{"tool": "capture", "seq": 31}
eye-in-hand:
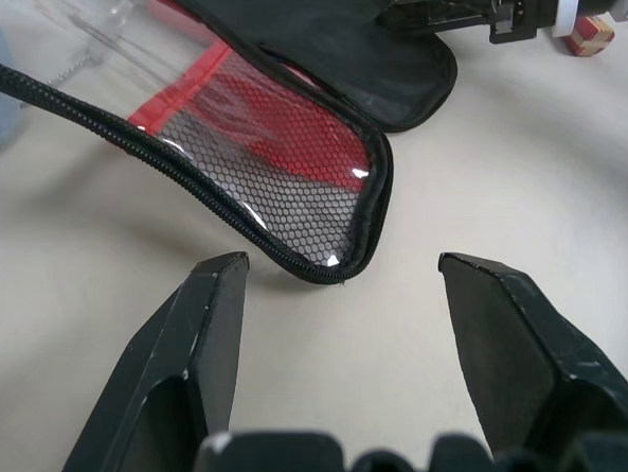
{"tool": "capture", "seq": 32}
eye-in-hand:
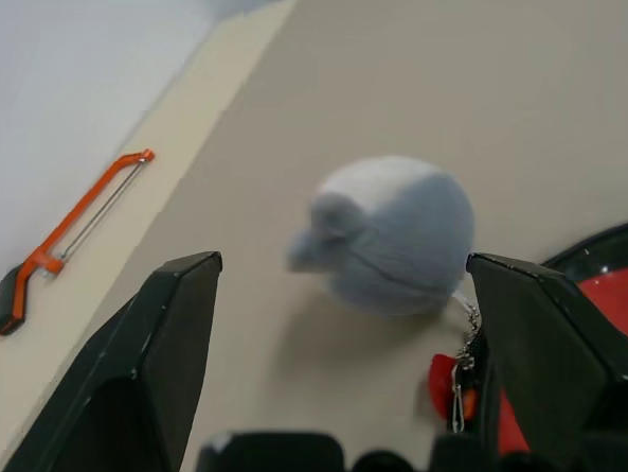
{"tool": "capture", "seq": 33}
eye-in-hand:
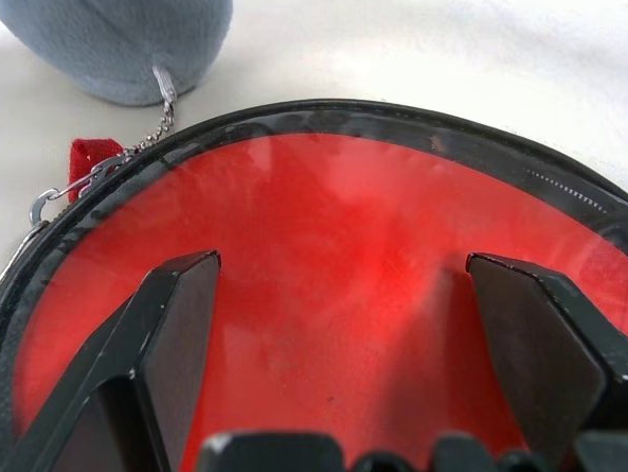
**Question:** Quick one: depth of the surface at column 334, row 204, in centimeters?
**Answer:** 11.8 cm.

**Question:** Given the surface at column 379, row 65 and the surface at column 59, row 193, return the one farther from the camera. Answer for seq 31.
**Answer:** The surface at column 379, row 65.

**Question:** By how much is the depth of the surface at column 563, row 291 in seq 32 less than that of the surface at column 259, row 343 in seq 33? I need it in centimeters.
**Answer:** 2.6 cm.

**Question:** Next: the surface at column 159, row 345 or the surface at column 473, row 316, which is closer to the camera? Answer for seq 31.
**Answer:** The surface at column 159, row 345.

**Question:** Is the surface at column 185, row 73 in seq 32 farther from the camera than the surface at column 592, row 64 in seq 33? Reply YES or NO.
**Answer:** YES.

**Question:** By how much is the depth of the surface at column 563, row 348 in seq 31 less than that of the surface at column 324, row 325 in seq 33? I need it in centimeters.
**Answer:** 3.8 cm.

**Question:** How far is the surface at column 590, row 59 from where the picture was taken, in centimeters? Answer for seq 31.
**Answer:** 35.3 cm.

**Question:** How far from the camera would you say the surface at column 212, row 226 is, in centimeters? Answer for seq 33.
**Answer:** 11.6 cm.

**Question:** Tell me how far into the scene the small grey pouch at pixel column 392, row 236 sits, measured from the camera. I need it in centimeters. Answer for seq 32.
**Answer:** 16.8 cm.

